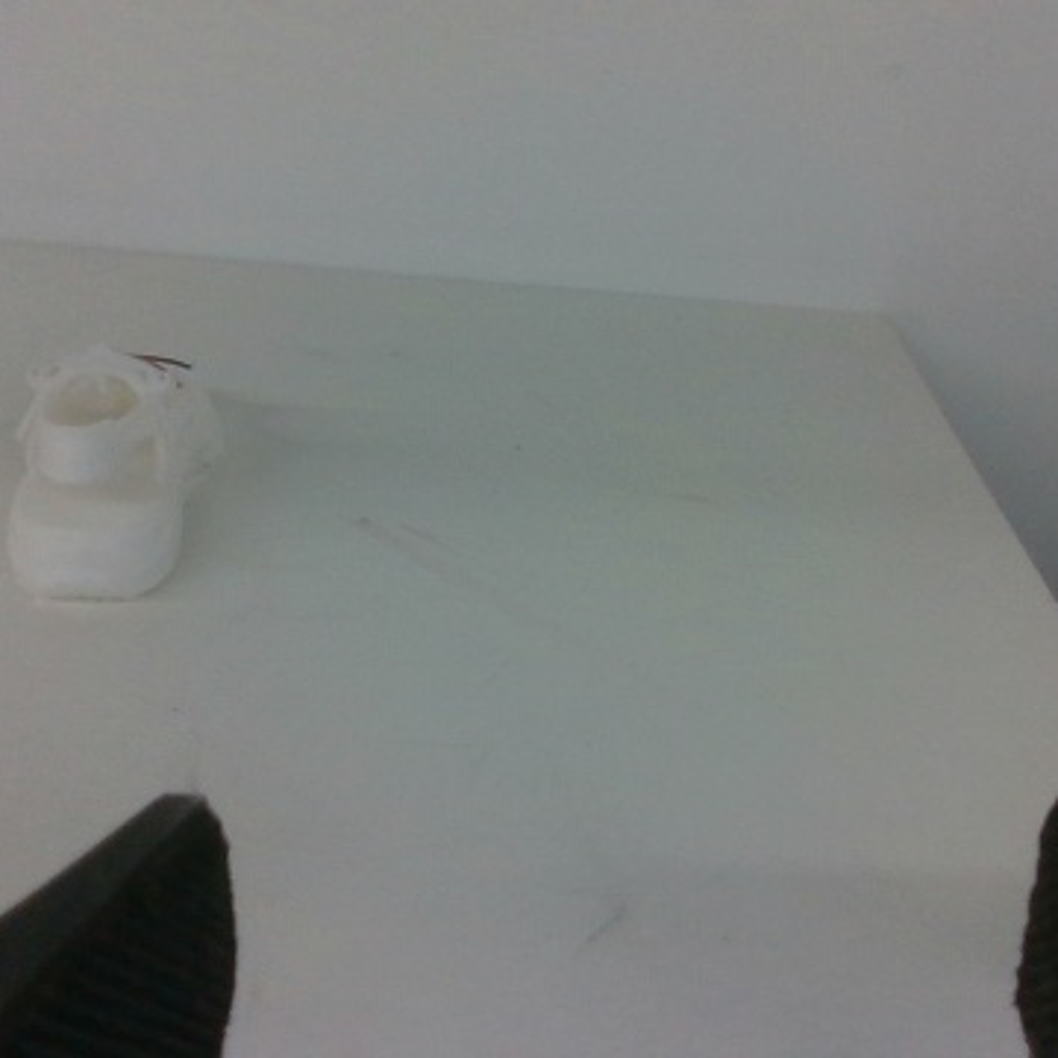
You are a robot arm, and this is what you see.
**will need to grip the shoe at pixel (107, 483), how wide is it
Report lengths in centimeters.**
5.2cm.

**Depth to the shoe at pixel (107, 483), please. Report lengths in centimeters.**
41.1cm.

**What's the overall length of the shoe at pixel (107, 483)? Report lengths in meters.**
0.076m.

